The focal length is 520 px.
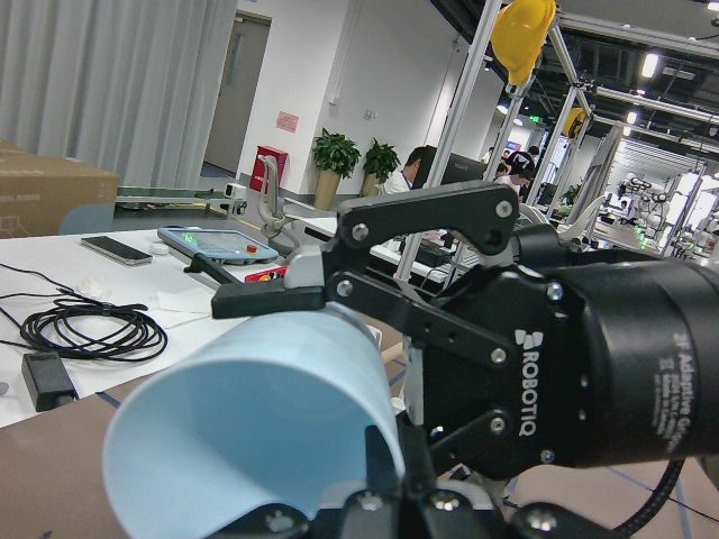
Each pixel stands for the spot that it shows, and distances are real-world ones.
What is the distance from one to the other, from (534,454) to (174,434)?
5.01 inches

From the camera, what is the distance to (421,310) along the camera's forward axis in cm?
17.2

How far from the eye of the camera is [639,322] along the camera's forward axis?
16.9cm

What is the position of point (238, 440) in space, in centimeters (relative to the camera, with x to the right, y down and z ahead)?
(-4.2, 5.8, 17.8)

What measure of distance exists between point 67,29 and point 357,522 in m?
4.034

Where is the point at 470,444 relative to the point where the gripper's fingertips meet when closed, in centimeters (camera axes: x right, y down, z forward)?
(2.5, 0.3, 2.3)

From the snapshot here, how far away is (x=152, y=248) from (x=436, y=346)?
1317 mm

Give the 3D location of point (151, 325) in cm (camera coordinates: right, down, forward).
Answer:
(-39.7, 10.0, 97.9)

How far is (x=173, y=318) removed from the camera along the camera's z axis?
1051 mm

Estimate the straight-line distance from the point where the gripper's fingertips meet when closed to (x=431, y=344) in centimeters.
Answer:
3.8

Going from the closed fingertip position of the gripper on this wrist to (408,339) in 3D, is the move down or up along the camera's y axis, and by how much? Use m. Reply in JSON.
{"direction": "up", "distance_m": 0.033}

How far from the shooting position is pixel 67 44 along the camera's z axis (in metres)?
3.335

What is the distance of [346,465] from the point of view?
0.624 ft

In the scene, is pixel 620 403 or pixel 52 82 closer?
pixel 620 403

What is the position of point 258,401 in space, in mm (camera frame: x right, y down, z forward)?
(-37, 46, 185)

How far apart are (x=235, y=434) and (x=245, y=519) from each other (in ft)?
0.240

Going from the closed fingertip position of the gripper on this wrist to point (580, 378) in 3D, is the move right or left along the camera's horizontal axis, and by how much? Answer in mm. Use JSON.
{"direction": "right", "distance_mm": 60}

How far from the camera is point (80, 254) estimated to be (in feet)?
3.968

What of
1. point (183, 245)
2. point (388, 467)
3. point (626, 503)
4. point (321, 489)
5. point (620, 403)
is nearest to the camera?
point (388, 467)

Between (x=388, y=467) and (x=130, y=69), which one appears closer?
(x=388, y=467)

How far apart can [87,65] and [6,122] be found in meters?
0.648

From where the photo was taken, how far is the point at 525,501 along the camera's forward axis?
0.694m

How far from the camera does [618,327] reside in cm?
16.8

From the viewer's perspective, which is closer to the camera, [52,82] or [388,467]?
[388,467]

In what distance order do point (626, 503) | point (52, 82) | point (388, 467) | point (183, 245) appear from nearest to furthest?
1. point (388, 467)
2. point (626, 503)
3. point (183, 245)
4. point (52, 82)

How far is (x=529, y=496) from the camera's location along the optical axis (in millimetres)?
709

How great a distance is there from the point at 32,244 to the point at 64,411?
29.83 inches
